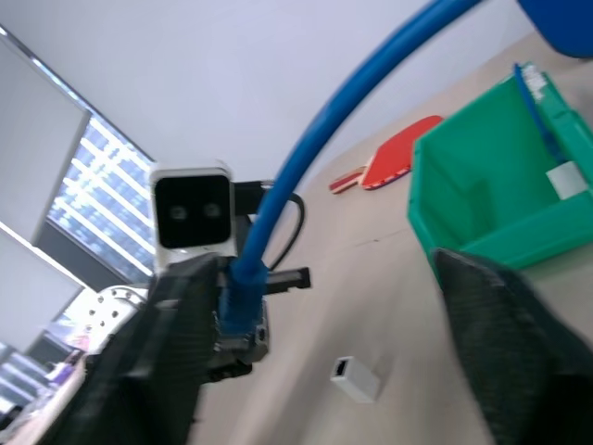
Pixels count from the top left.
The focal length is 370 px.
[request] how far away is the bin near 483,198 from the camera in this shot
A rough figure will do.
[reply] Around 32 centimetres
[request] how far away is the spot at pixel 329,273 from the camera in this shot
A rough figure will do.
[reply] Around 47 centimetres
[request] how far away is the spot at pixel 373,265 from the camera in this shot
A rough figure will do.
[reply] Around 40 centimetres
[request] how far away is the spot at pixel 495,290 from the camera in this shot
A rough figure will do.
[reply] Around 7 centimetres
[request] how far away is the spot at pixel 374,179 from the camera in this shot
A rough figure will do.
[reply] Around 56 centimetres
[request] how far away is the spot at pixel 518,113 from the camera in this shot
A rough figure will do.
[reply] Around 31 centimetres
